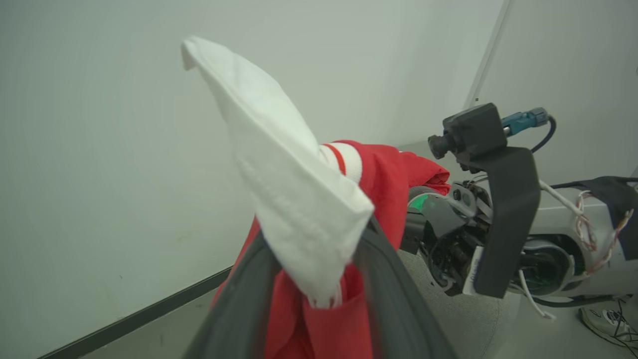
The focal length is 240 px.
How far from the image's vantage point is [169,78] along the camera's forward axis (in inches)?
14.64

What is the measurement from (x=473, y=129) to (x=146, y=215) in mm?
533

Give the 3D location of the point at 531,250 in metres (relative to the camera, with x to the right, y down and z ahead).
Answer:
(0.135, 0.037, 0.147)

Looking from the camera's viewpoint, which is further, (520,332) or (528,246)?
(520,332)

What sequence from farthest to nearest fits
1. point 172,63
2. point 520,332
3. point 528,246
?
point 520,332 > point 172,63 > point 528,246

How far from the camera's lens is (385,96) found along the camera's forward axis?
2.823ft

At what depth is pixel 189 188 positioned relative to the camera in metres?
0.48

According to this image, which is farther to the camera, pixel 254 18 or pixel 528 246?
pixel 254 18

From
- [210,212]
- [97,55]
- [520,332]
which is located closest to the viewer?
[97,55]

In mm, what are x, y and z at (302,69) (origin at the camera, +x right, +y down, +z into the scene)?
(-47, -291, 550)

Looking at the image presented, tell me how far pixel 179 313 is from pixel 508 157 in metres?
0.72

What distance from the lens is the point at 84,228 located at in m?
0.37

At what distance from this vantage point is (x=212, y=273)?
63.8 cm

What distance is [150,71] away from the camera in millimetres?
349

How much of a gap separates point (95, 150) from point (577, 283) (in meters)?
0.57

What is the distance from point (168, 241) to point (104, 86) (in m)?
0.32

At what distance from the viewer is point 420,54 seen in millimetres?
893

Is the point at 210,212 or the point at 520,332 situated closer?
the point at 210,212

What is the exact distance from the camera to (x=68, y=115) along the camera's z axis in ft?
0.99

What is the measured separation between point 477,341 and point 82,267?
708mm

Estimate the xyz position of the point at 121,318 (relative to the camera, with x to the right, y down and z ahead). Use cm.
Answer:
(-44.7, 28.2, 49.2)

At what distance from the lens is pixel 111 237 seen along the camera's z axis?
410 mm

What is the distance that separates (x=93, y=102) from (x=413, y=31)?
0.91 metres
